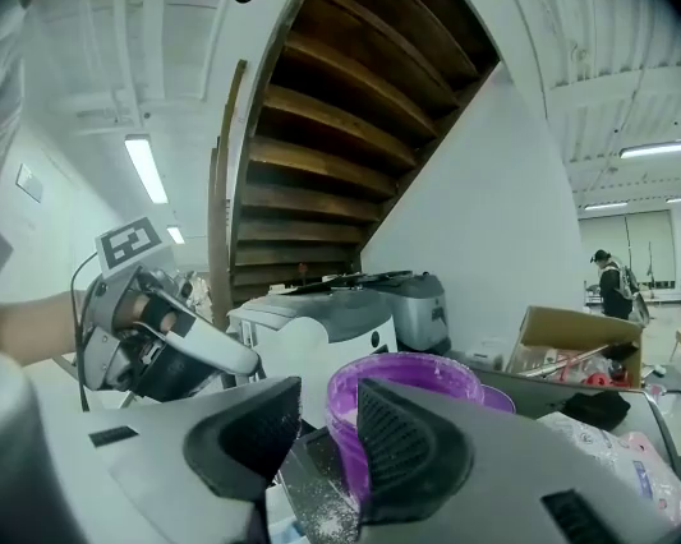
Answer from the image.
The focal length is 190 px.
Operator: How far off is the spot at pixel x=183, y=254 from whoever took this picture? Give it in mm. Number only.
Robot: 3670
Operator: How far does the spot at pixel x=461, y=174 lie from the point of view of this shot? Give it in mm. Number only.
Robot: 1158
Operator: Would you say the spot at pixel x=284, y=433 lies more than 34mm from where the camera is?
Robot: Yep
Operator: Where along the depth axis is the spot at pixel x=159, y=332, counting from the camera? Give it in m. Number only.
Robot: 0.109
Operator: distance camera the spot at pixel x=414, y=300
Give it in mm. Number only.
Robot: 1024
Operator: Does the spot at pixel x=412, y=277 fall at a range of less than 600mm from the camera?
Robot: Nope
